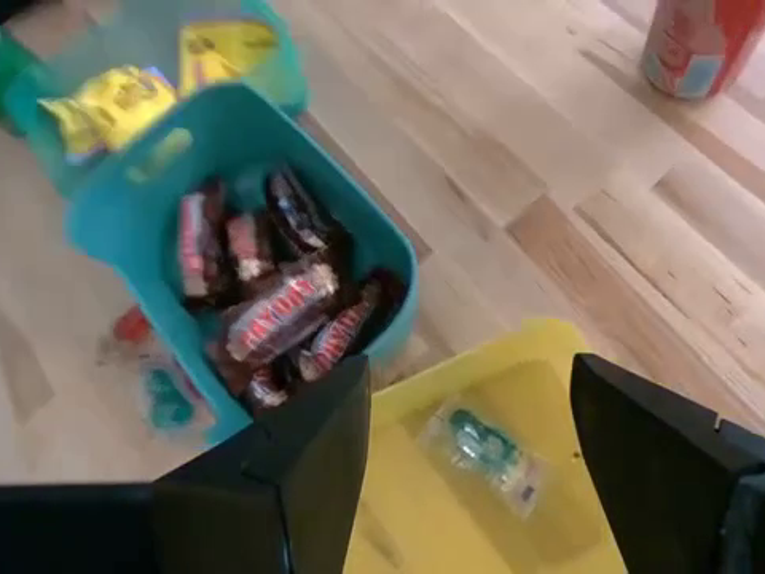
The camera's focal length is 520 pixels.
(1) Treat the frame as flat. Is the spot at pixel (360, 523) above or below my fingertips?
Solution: Below
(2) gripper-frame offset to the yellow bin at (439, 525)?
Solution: Left: 0.5 cm, down: 18.1 cm, forward: 13.8 cm
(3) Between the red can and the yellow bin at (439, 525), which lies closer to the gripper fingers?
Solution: The yellow bin
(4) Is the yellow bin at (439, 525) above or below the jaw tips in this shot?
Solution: Below
